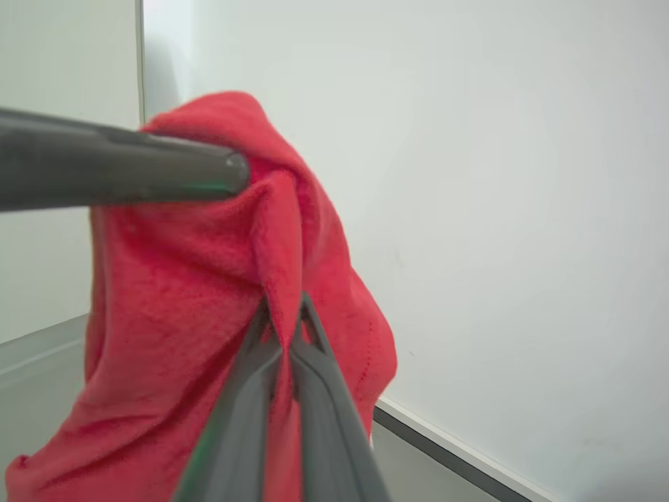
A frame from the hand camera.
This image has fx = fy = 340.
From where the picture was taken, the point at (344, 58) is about 60.1 centimeters away.
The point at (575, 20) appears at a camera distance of 43.5 centimeters.
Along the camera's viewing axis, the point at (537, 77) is 46.8 centimeters out.
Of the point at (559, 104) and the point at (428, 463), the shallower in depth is the point at (559, 104).
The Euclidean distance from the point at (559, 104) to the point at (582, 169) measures 8.7 centimeters.
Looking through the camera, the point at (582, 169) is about 46.4 centimeters away.
